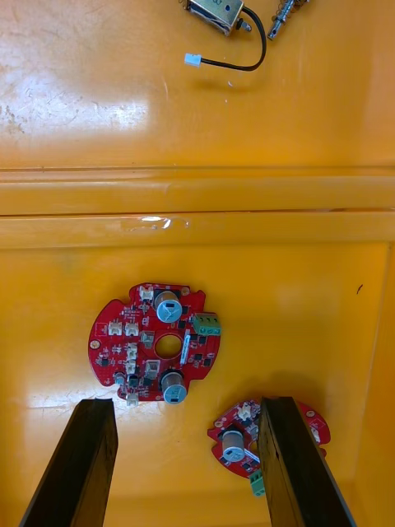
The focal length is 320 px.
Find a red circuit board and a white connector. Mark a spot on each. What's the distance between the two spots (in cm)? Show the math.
Red circuit board: at (106, 356), depth ~ 22.1 cm
White connector: at (189, 59), depth ~ 18.9 cm
Offset across the image ~ 19.3 cm
Depth offset = 22.1 - 18.9 = 3.2 cm
Total distance = sqrt(offset across the image**2 + depth offset**2) = sqrt(19.3**2 + 3.2**2) = 19.6 cm
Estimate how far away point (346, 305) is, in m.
0.23
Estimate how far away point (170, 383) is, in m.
0.22
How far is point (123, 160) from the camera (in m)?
0.20
